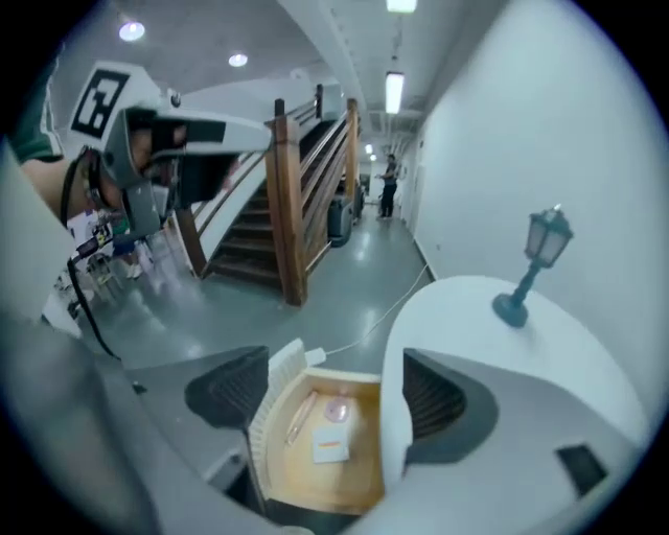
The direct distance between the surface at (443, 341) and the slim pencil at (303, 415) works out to 30.4 cm.
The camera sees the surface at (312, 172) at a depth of 130.8 cm.
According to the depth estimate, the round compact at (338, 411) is 26.8 cm from the camera.
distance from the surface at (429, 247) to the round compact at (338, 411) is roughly 204.6 cm
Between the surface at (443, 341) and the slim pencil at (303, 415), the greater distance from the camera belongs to the slim pencil at (303, 415).
